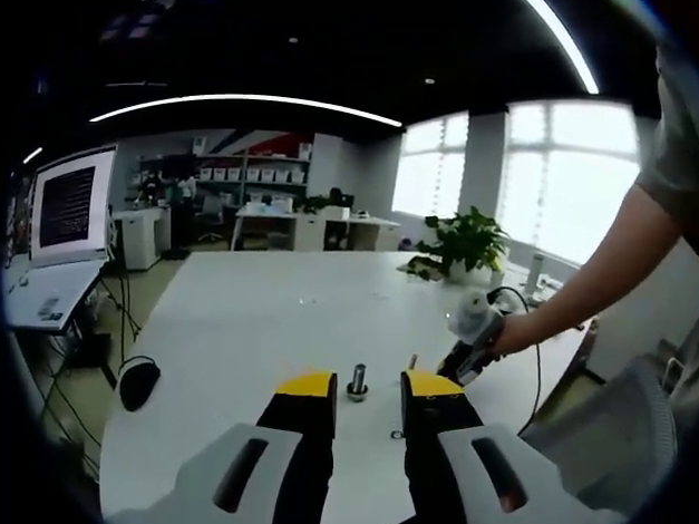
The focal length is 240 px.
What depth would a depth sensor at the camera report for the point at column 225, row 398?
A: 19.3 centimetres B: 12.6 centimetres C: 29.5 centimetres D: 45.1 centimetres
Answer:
C
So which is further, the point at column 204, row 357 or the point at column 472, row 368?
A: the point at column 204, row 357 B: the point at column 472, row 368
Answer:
A
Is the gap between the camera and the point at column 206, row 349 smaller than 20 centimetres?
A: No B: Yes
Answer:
A
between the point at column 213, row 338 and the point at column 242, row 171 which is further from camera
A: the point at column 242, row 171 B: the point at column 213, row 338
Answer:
A
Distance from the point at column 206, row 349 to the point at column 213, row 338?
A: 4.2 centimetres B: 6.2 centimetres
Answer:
A
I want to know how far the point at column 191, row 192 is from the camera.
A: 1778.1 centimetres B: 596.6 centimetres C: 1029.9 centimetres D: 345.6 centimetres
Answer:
D
